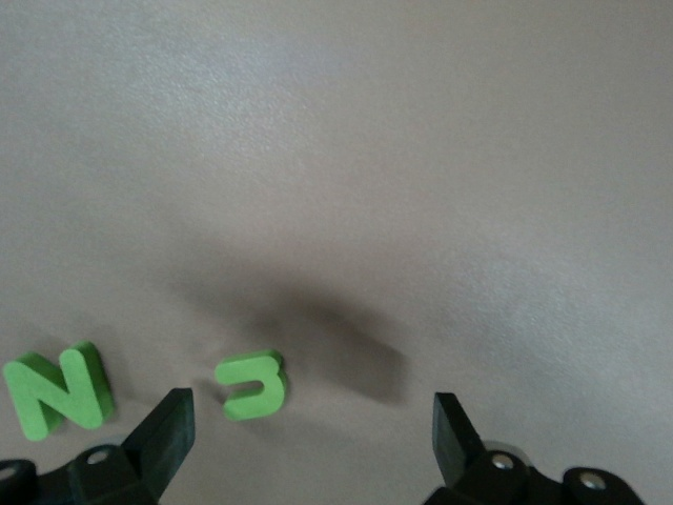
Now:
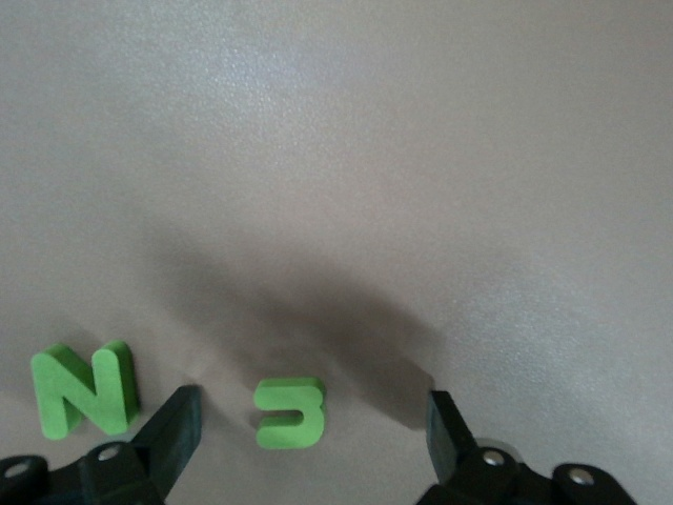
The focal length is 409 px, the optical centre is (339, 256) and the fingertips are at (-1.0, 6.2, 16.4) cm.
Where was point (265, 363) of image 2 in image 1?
[226, 344]
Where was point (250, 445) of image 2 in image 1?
[216, 418]
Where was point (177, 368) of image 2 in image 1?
[142, 359]
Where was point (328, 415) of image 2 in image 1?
[289, 383]
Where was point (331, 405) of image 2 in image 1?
[290, 373]
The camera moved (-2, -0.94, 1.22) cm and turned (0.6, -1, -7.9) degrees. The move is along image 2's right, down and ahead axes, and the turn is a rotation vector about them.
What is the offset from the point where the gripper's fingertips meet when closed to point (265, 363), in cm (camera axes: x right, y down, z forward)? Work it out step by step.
In image 1: (226, 344)
Lens distortion: small
Corrected for the turn = (226, 344) rotated by (-0.6, 1, 7.9) degrees = (222, 332)
Parallax in x = 222 − 265 = -43 px
Pixels from centre = 222 − 339 = -117 px
Depth = (focal length × move right − pixels from centre × move ahead) ÷ parallax = (409 × (-2) − (-117) × 1.22) ÷ (-43) = (-818 − (-142.74)) ÷ (-43) = -675.26 ÷ (-43) = 15.7 cm
Right of the camera = (x − centre x) × depth ÷ focal length = (265 − 339) × 15.7 ÷ 409 = -2.8 cm
Down from the camera = (y − centre y) × depth ÷ focal length = (363 − 256) × 15.7 ÷ 409 = 4.1 cm
From the fingertips = (right, down, depth) − fingertips = (-2.8, 4.1, 15.7) − (-1.0, 6.2, 16.4) = (-1.8, -2.1, -0.7) cm
Between the fingers? no
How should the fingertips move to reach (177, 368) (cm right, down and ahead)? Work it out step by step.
In image 1: (142, 359)
Lens distortion: small
Corrected for the turn = (142, 359) rotated by (-0.6, 1, 7.9) degrees = (138, 335)
Parallax in x = 138 − 177 = -39 px
Pixels from centre = 138 − 339 = -201 px
Depth = (focal length × move right − pixels from centre × move ahead) ÷ parallax = (409 × (-2) − (-201) × 1.22) ÷ (-39) = (-818 − (-245.22)) ÷ (-39) = -572.78 ÷ (-39) = 14.7 cm
Right of the camera = (x − centre x) × depth ÷ focal length = (177 − 339) × 14.7 ÷ 409 = -5.8 cm
Down from the camera = (y − centre y) × depth ÷ focal length = (368 − 256) × 14.7 ÷ 409 = 4.0 cm
From the fingertips = (right, down, depth) − fingertips = (-5.8, 4.0, 14.7) − (-1.0, 6.2, 16.4) = (-4.8, -2.2, -1.7) cm
Between the fingers? no
